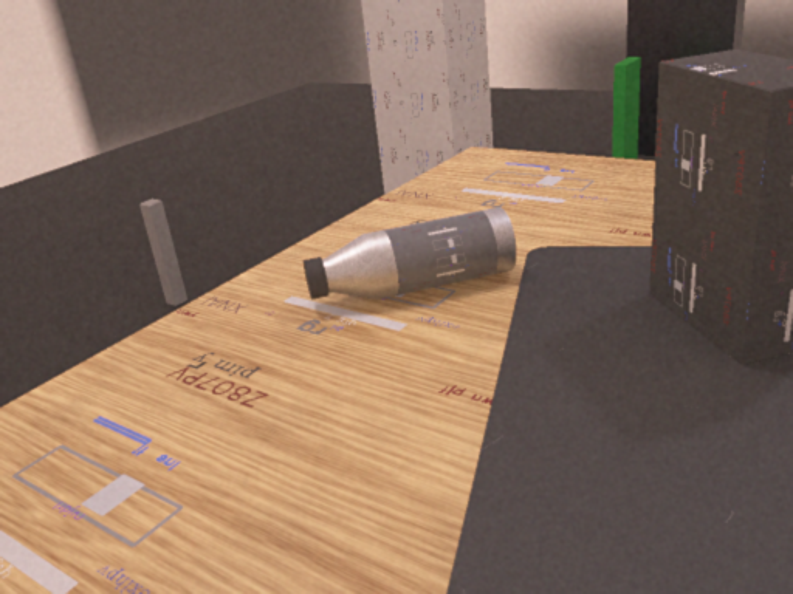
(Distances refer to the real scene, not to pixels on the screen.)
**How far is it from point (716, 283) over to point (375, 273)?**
23 cm

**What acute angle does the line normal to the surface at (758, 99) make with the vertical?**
90°

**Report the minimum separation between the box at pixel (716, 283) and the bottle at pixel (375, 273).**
10 cm

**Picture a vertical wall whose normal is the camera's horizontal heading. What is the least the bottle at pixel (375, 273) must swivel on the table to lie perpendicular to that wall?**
78°

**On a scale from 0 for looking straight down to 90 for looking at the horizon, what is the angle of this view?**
64°

